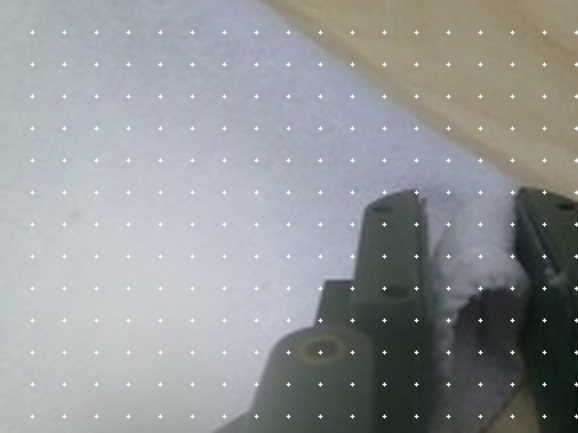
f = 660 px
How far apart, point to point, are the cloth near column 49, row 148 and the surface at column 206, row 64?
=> ~4.5 cm
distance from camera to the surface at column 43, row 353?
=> ~13.8 cm
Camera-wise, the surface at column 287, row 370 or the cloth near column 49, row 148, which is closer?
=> the surface at column 287, row 370
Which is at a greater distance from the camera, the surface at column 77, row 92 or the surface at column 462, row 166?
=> the surface at column 77, row 92
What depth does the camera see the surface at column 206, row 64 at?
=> ~16.8 cm
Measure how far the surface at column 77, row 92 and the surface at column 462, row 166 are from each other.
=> ~10.8 cm
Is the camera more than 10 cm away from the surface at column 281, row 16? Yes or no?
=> yes
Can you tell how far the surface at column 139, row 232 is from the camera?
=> ~14.8 cm
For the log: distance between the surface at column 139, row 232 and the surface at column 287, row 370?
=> ~8.8 cm
